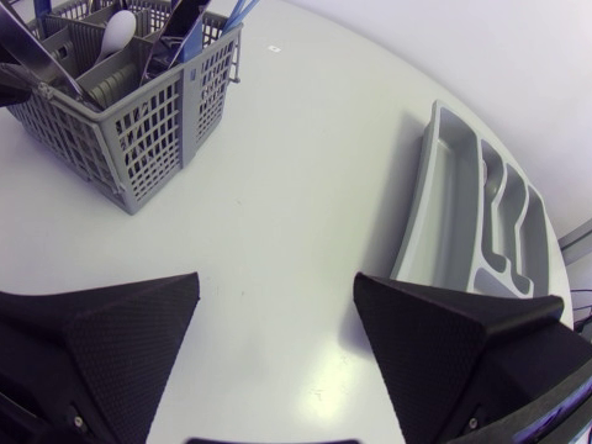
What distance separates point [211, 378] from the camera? around 17.6 cm
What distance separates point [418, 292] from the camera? around 7.1 cm
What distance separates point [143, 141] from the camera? around 16.0 cm
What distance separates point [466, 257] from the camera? around 25.6 cm
